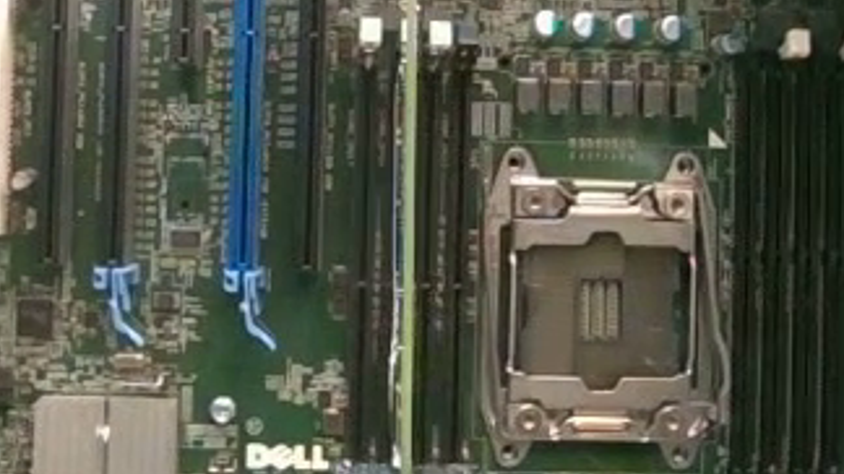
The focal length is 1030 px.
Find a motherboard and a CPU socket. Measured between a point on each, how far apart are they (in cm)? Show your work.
Motherboard: at (194, 84), depth ≈ 33.4 cm
CPU socket: at (600, 287), depth ≈ 33.2 cm
Offset in the image plane ≈ 14.7 cm
Depth offset = 33.4 − 33.2 = 0.2 cm
Distance = √(offset in the image plane² + depth offset²) = √(14.7² + 0.2²) = 14.7 cm
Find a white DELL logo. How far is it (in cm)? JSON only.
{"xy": [287, 457], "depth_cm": 32.9}
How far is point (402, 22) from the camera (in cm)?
33.3
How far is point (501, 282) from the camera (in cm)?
33.1
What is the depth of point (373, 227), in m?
0.33
